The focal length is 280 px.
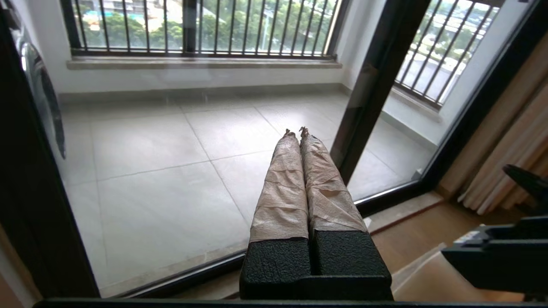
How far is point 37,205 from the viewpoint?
1.659ft

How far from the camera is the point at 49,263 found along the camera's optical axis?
61.0 centimetres

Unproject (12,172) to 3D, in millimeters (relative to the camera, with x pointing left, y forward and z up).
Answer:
(424, 441, -24)

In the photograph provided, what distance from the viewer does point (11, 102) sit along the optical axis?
38.2cm

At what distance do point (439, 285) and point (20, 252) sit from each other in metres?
0.715

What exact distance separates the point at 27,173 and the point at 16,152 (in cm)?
4.7

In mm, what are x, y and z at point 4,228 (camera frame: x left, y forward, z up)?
(479, 486, -126)

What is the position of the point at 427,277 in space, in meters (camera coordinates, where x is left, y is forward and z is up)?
(-0.149, 0.268, -0.117)

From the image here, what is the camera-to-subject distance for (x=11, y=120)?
0.396 meters

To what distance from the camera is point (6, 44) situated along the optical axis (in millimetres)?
344

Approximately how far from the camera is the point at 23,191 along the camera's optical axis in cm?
47.3

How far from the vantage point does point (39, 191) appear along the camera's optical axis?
0.490 meters

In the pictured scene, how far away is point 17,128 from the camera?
407mm

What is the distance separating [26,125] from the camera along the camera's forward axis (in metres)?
0.412
